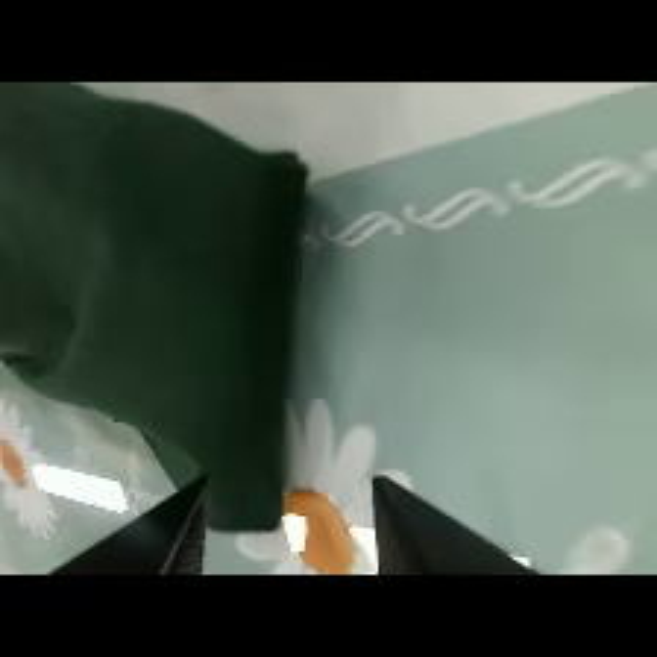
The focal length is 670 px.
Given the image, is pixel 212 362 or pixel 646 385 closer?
pixel 646 385

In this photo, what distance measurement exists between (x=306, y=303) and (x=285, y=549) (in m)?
0.123

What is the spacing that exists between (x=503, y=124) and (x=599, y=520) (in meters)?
0.118

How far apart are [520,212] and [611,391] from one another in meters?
0.056

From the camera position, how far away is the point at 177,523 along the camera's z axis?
0.511 feet

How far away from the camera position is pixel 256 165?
248 mm

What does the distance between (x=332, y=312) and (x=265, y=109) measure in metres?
0.078

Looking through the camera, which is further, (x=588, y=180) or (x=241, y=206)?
(x=241, y=206)

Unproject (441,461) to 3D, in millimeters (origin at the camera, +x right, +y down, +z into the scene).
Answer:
(54, 34, 234)

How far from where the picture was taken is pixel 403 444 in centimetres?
24.4

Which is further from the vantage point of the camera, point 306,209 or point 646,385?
point 306,209

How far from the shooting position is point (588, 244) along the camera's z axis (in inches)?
7.09

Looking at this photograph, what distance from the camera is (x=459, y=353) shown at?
21.7 cm

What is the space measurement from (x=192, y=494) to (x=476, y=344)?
0.100 meters

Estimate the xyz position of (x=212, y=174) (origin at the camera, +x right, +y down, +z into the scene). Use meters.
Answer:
(-0.027, -0.072, 0.254)

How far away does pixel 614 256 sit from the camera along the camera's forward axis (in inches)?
6.94

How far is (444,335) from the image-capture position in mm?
219

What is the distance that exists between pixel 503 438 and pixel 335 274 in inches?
3.24

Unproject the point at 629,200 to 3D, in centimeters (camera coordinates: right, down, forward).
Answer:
(8.7, -4.1, 17.0)

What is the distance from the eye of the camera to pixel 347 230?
0.236m

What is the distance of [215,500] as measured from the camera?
0.995ft
